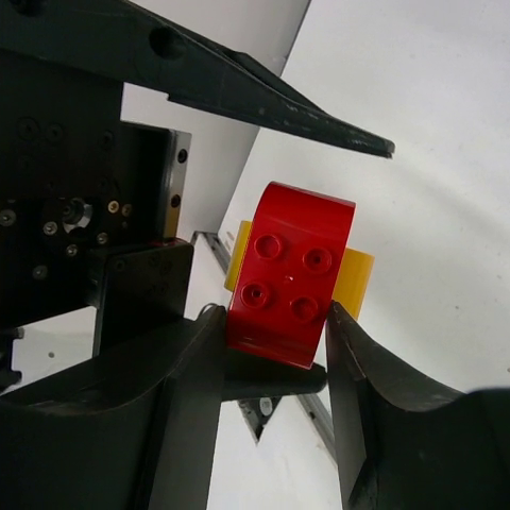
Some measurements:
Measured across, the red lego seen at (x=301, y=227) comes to 3 cm.
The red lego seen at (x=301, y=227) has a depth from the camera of 14 cm.
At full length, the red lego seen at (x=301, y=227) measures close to 6 cm.
